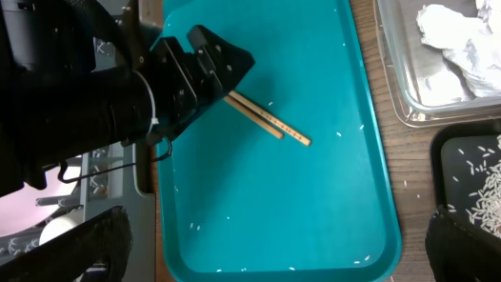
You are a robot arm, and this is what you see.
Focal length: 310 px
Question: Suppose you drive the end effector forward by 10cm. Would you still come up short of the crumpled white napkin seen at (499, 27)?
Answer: yes

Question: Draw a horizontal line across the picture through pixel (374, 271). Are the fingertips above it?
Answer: yes

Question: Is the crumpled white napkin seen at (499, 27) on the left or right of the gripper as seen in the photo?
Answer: right

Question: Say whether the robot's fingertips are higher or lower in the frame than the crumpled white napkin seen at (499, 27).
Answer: lower

